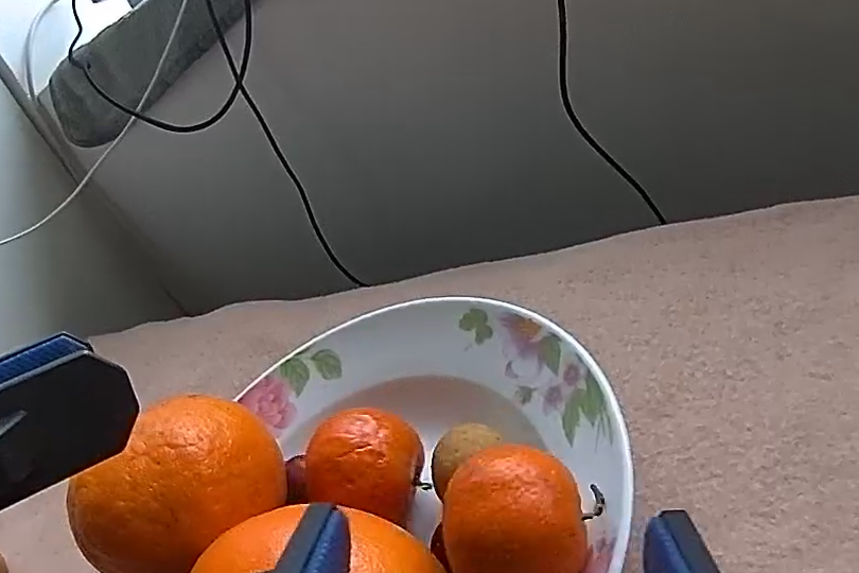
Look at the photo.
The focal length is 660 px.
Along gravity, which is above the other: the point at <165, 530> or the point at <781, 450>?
point at <165, 530>
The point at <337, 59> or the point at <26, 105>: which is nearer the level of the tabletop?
point at <337, 59>
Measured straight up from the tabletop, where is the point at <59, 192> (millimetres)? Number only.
96
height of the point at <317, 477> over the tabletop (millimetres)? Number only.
41
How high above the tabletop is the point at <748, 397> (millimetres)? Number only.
0
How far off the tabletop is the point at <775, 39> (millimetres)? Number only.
19
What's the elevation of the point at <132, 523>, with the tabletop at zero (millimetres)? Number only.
71
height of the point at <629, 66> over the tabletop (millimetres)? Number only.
21
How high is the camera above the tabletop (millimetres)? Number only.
163
